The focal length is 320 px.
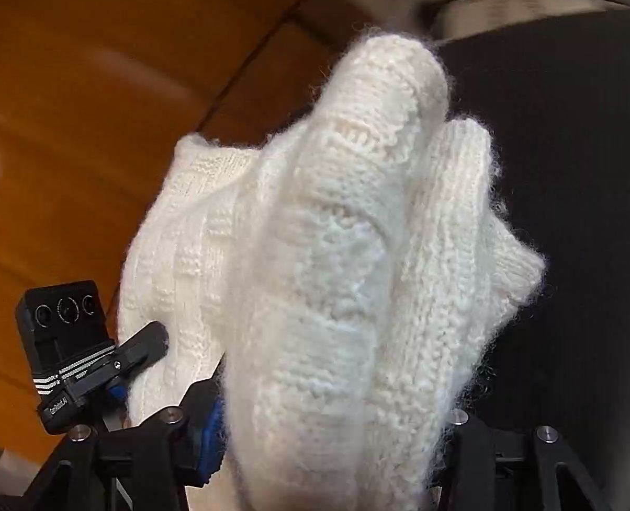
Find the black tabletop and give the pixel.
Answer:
(627, 215)

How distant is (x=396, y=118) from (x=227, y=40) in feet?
3.420

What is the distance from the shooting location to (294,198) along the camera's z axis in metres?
0.076

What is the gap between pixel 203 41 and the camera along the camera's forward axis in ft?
2.635

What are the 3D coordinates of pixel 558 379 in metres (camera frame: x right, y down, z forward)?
(0.111, 0.055, 0.107)

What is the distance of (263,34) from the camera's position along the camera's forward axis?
867 mm

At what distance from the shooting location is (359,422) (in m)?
0.071

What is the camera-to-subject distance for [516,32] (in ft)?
0.712

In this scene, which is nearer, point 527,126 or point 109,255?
point 527,126

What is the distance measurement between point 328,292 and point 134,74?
3.348 feet

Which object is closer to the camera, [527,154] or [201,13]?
[527,154]

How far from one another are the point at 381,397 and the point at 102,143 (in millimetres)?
990

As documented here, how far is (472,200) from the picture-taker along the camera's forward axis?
0.081 m

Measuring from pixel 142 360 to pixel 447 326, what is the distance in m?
0.173

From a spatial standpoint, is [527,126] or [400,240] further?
[527,126]

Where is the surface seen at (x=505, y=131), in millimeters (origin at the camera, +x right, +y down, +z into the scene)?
(140, -93, 195)

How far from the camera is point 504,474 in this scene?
0.060 meters

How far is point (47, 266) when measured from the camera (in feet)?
2.367
